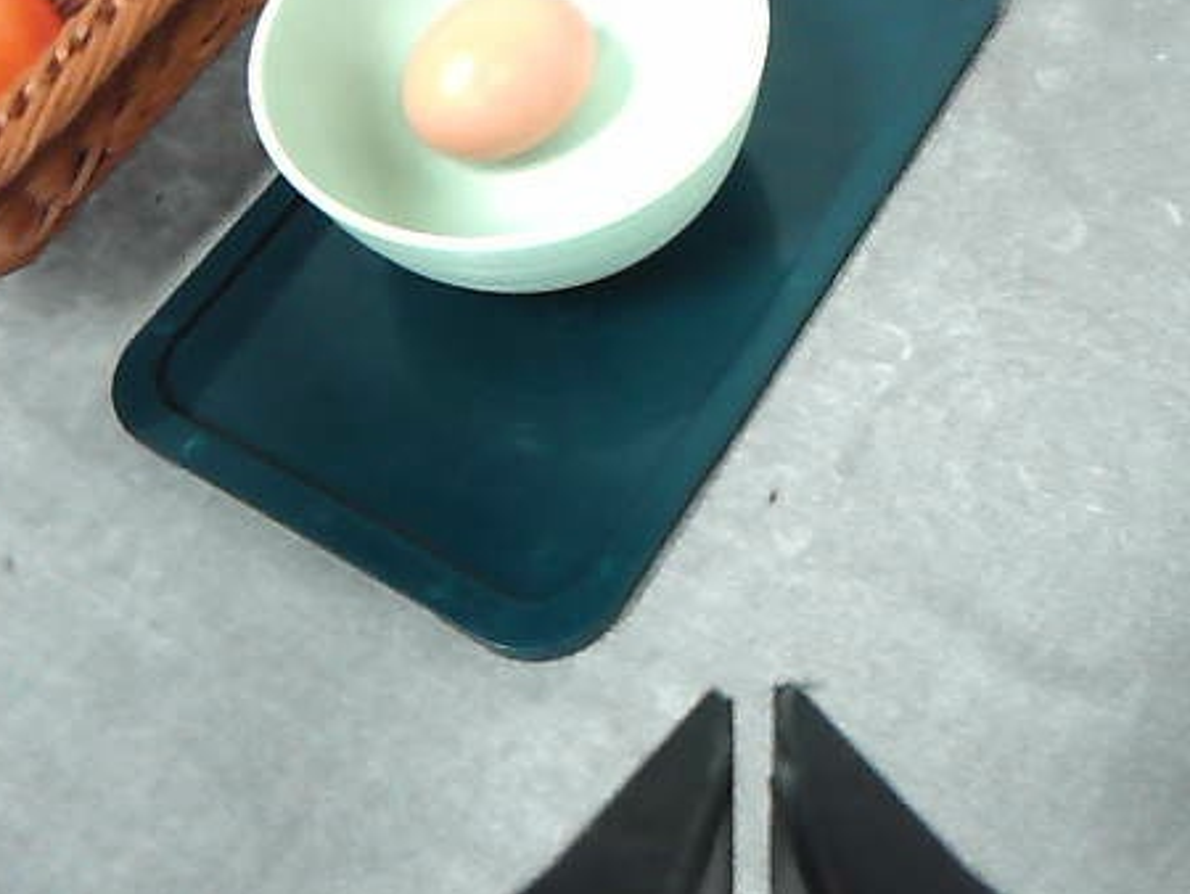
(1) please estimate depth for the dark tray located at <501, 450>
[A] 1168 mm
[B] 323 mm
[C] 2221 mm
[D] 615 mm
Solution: B
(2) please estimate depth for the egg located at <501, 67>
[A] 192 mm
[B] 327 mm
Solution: B
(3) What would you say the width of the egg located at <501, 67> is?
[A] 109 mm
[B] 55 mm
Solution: B
